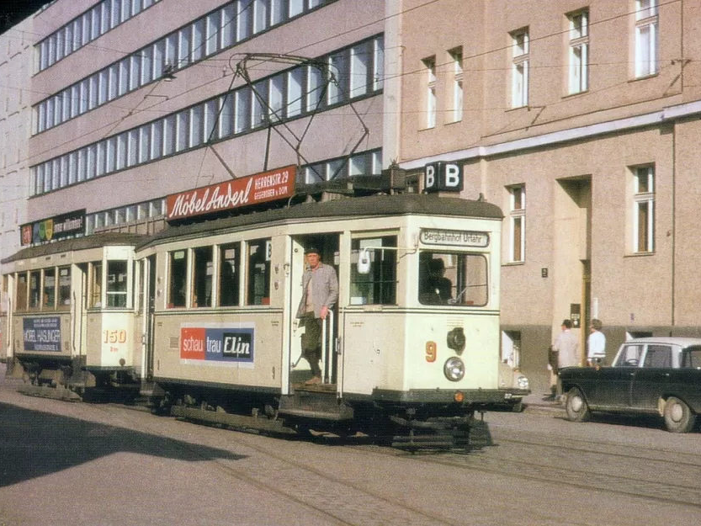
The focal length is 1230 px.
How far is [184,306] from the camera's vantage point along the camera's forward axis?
17437 millimetres

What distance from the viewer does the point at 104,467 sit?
461 inches

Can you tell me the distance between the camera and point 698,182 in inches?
890

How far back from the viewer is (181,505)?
927 cm

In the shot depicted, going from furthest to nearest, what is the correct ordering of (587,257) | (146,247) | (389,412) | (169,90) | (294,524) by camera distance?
(169,90) > (587,257) > (146,247) > (389,412) > (294,524)

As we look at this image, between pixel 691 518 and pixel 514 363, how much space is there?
742 inches

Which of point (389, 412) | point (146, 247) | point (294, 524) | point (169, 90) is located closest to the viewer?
point (294, 524)

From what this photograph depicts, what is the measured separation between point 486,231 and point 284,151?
77.2ft

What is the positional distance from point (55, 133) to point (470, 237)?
45192mm

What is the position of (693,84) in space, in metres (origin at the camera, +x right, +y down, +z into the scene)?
(6.37, -3.31, 22.75)

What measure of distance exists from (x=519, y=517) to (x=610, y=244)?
656 inches

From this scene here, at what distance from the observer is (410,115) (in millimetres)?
30985

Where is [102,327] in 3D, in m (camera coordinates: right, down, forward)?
(-4.45, 1.16, 22.00)

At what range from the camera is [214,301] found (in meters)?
16.4

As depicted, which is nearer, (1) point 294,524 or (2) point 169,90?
(1) point 294,524

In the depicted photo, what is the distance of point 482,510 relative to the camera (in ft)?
29.9

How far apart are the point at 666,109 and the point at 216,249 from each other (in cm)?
1064

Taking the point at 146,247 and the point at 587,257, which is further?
the point at 587,257

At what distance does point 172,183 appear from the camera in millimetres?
43654

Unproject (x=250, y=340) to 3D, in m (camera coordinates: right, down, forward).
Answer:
(-1.24, 0.96, 15.24)

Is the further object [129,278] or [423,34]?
[423,34]

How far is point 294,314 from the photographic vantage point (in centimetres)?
1448

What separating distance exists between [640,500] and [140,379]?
11634mm
